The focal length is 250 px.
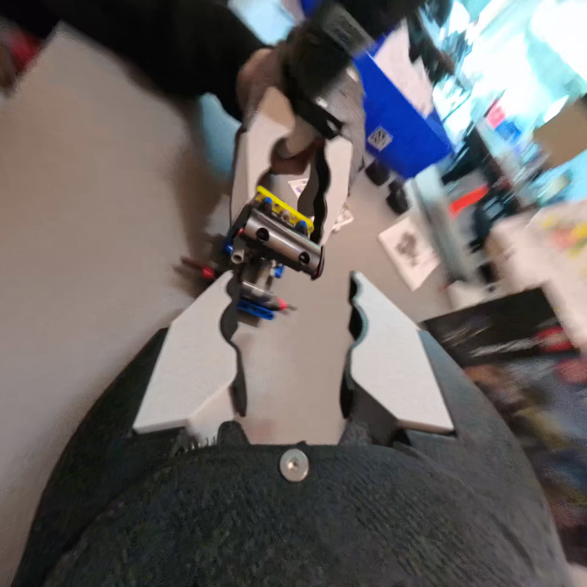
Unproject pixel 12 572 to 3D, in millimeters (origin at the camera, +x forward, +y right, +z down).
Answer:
(101, -116, 115)

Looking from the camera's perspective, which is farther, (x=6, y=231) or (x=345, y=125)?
(x=345, y=125)

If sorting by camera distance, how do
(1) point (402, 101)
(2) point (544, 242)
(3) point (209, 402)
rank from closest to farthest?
1. (3) point (209, 402)
2. (2) point (544, 242)
3. (1) point (402, 101)

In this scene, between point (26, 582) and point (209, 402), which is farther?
point (209, 402)

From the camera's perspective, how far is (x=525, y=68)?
4.050 m

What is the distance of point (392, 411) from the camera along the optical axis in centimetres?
6.3

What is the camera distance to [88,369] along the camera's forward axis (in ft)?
0.453

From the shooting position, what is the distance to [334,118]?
0.635 feet

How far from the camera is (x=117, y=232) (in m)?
0.173

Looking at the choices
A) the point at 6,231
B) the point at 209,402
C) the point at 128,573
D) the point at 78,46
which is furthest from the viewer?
the point at 78,46

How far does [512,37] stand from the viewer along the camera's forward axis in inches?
160.33

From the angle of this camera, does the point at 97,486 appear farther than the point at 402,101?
No

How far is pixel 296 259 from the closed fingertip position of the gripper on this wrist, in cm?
1.4

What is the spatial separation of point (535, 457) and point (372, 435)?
1.028ft

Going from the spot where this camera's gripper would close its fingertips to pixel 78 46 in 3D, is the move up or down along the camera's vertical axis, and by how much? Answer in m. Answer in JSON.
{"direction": "up", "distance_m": 0.193}

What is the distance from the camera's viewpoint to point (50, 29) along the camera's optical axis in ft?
0.679

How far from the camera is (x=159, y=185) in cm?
20.5

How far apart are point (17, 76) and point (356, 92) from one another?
263 millimetres

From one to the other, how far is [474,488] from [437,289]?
437 mm

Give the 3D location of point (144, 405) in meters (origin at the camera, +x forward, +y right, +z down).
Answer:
(0.064, -0.039, 0.029)

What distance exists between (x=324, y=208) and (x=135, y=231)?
14.3cm

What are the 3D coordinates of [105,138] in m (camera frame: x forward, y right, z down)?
(0.193, -0.147, -0.122)

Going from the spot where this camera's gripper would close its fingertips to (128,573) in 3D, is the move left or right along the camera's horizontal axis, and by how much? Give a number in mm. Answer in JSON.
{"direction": "left", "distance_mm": 25}

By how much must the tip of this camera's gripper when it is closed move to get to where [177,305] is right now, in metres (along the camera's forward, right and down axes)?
(0.025, -0.084, 0.023)

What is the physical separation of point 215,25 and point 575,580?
71.8 centimetres

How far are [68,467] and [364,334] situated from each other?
84mm

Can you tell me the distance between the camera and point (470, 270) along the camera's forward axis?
57.3 centimetres
